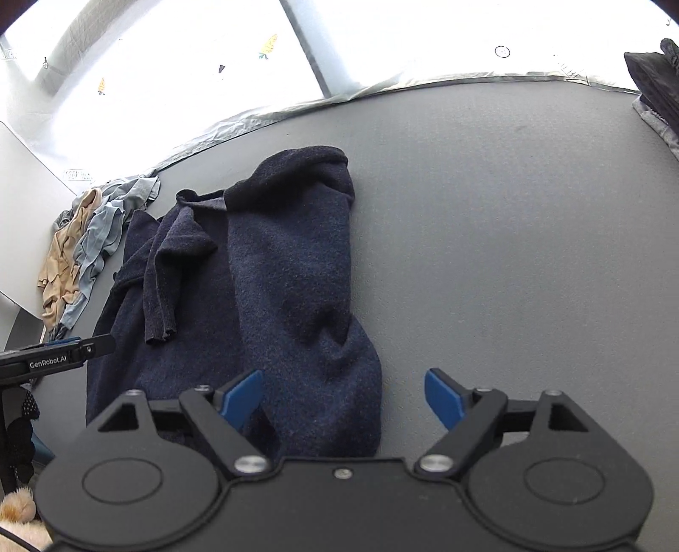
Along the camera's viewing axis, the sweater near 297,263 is 28 cm out.
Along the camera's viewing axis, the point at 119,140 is 66 cm out.
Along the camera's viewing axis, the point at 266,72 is 52 cm out.
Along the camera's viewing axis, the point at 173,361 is 32 cm out.
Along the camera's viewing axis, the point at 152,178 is 65 cm out.
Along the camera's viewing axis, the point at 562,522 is 3 cm out.
